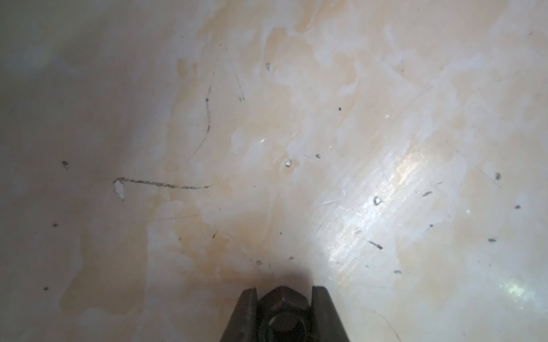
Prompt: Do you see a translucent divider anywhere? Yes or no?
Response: No

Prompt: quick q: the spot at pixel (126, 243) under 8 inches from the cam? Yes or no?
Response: Yes

